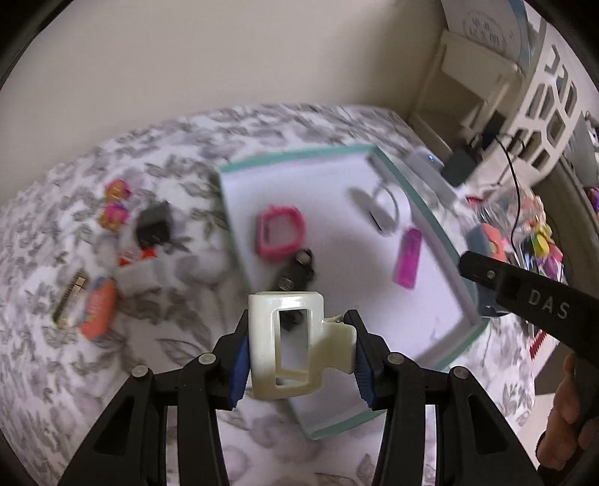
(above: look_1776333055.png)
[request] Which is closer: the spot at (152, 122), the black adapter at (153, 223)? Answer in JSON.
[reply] {"answer": "black adapter at (153, 223)"}
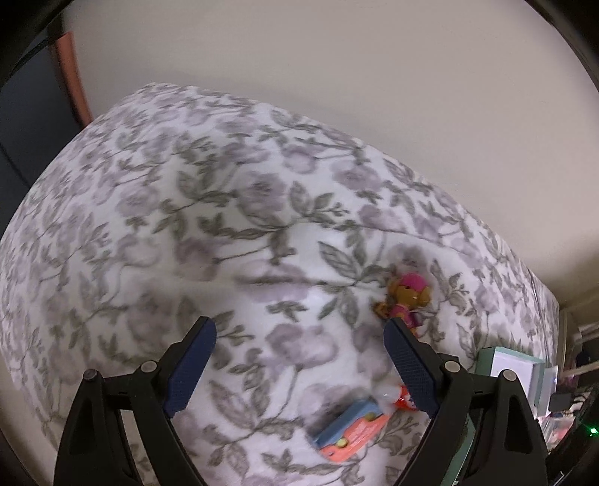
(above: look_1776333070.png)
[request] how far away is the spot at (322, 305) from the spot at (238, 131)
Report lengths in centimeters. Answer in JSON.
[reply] {"answer_cm": 29}
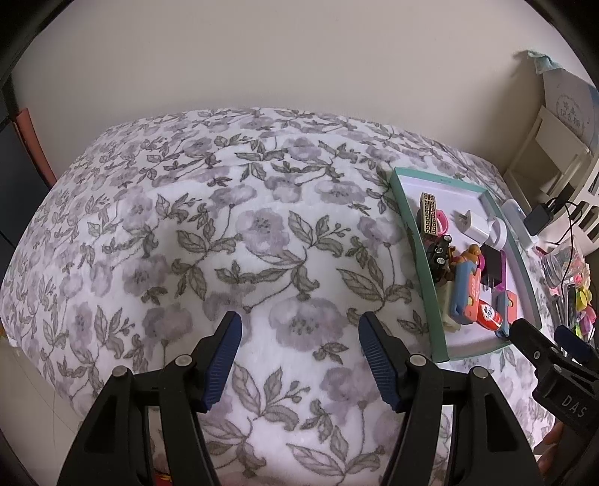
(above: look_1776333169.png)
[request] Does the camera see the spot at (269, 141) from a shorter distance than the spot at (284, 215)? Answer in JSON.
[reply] {"answer": false}
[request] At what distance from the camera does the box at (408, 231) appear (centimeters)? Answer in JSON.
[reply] {"answer_cm": 29}
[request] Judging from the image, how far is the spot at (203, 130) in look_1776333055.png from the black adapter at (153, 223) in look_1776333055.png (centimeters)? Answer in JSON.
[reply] {"answer_cm": 23}
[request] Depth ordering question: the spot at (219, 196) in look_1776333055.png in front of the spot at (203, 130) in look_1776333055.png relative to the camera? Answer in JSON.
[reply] {"answer": true}
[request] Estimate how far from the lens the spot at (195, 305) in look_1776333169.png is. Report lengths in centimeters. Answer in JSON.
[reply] {"answer_cm": 23}
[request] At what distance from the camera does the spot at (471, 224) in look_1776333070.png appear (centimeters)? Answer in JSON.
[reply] {"answer_cm": 31}
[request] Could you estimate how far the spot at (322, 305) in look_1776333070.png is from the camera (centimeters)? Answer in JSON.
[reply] {"answer_cm": 22}
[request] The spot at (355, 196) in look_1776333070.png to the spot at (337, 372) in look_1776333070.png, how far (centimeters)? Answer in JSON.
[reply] {"answer_cm": 22}
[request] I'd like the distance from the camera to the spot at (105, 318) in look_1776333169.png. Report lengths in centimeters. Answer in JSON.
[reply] {"answer_cm": 21}
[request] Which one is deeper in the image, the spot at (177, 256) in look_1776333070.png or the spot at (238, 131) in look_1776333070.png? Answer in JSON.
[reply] {"answer": "spot at (238, 131) in look_1776333070.png"}
